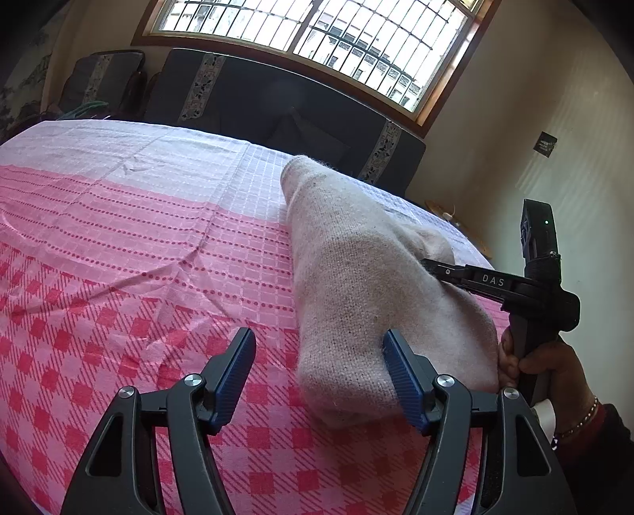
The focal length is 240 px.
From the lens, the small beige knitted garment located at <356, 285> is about 13 cm away.
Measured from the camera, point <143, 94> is 80 cm away.
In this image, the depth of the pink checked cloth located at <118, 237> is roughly 15 cm.
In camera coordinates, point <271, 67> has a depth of 88 cm.
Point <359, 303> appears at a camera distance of 13 cm.
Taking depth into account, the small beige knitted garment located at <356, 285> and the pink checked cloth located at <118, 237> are 19 cm apart.
